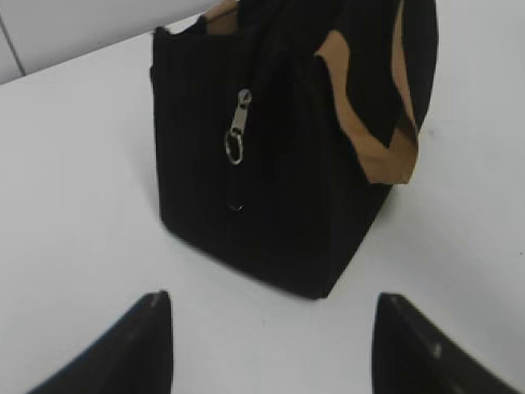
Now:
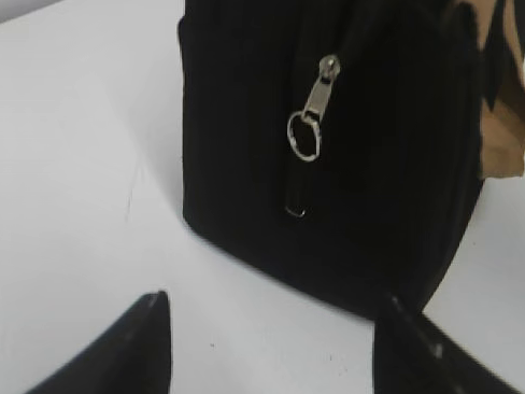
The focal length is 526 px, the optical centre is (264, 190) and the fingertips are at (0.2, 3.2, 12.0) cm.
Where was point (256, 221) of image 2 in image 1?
[209, 215]
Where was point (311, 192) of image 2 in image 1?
[244, 190]
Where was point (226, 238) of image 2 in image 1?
[190, 232]
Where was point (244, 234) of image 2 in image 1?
[202, 227]
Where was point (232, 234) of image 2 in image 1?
[194, 228]
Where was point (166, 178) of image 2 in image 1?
[150, 191]
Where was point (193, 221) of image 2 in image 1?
[167, 220]
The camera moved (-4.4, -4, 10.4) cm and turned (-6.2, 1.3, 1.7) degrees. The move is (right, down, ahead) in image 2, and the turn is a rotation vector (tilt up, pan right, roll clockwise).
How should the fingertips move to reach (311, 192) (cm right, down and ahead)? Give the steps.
Same point in image 1: (244, 190)
Lens distortion: small
Without the rotation = (244, 190) rotated by (6.2, -1.3, -1.7) degrees = (231, 134)
Shift in x = 231 - 311 = -80 px
Pixels from centre = 231 - 264 = -33 px
Depth = (focal length × move right - pixels from centre × move ahead) / shift = (526 × (-4.4) - (-33) × 10.4) / (-80) = (-2314.4 - (-343.2)) / (-80) = -1971.2 / (-80) = 24.6 cm
Right of the camera = (x - centre x) × depth / focal length = (311 - 264) × 24.6 / 526 = 2.2 cm
Down from the camera = (y - centre y) × depth / focal length = (192 - 190) × 24.6 / 526 = 0.1 cm
Offset = (right, down, depth) - fingertips = (2.2, 0.1, 24.6) - (0.2, 3.2, 12.0) = (2.0, -3.1, 12.6) cm
If I closed now, would that point be between the fingertips? no
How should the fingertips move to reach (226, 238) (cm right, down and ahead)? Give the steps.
Same point in image 1: (190, 232)
Lens distortion: small
Without the rotation = (190, 232) rotated by (6.2, -1.3, -1.7) degrees = (178, 177)
Shift in y = 177 - 238 = -61 px
Pixels from centre = 177 - 190 = -13 px
Depth = (focal length × move down - pixels from centre × move ahead) / shift = (526 × (-4) - (-13) × 10.4) / (-61) = (-2104 - (-135.2)) / (-61) = -1968.8 / (-61) = 32.3 cm
Right of the camera = (x - centre x) × depth / focal length = (226 - 264) × 32.3 / 526 = -2.3 cm
Down from the camera = (y - centre y) × depth / focal length = (238 - 190) × 32.3 / 526 = 2.9 cm
Offset = (right, down, depth) - fingertips = (-2.3, 2.9, 32.3) - (0.2, 3.2, 12.0) = (-2.5, -0.3, 20.3) cm
If I closed now, would that point be between the fingertips? no
